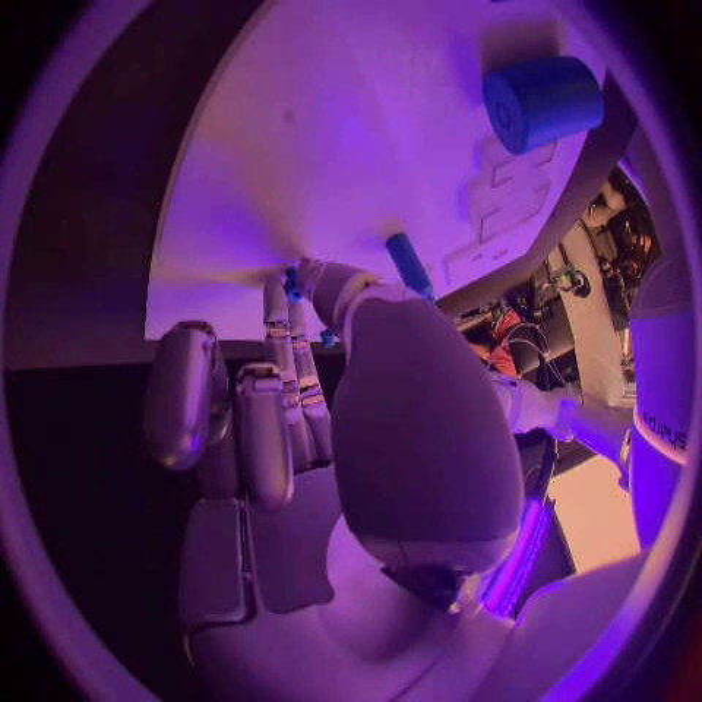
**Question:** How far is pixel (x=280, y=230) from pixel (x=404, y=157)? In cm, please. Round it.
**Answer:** 7 cm

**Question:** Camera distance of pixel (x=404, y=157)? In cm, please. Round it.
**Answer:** 8 cm

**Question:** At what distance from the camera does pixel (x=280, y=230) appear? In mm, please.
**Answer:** 98 mm

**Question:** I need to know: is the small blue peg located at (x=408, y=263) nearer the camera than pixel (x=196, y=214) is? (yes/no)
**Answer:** no

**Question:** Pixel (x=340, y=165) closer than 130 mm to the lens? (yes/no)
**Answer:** yes

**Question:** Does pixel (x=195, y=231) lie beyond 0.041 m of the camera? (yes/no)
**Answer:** yes

